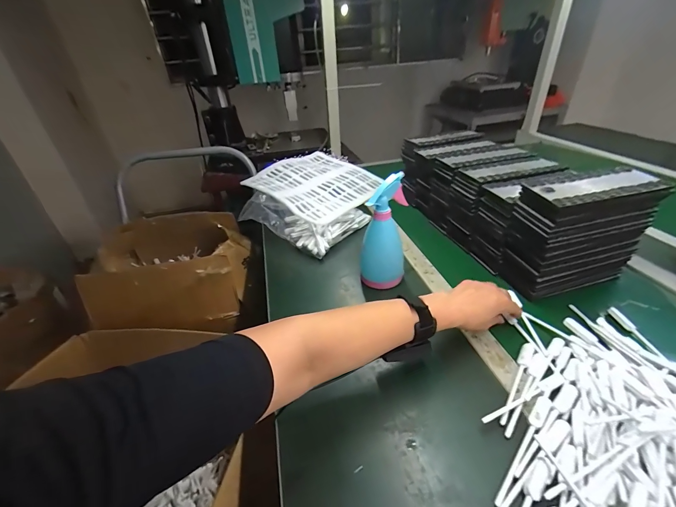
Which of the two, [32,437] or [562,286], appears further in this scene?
[562,286]

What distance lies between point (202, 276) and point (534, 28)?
7.445ft

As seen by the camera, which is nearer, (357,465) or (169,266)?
(357,465)

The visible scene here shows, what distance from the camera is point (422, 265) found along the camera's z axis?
0.632m

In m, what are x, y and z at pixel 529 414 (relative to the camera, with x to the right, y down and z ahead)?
(0.230, 0.193, 0.369)

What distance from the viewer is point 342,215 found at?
73.0cm

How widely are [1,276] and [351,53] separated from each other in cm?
205.9

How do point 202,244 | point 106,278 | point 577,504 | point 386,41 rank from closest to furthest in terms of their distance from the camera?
point 577,504 → point 106,278 → point 202,244 → point 386,41

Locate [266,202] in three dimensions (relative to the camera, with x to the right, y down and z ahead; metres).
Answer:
(-0.184, -0.131, 0.797)

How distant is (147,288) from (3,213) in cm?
122.7

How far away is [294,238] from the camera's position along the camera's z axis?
719 millimetres

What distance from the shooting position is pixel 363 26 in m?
2.091

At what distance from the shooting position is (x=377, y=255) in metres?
0.567

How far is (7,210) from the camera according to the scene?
1.388 meters

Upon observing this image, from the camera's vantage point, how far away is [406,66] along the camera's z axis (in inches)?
85.53

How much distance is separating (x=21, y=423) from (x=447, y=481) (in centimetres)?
36.3

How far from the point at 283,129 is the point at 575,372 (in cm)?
156.4

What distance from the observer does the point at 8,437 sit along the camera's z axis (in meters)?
0.154

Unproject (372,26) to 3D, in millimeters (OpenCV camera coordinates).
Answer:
(227, -1493, 2025)

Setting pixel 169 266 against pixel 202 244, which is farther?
pixel 202 244

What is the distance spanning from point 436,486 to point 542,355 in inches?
9.40

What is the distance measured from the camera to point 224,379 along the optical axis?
267 mm

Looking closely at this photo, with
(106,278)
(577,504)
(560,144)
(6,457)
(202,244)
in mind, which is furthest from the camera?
(560,144)
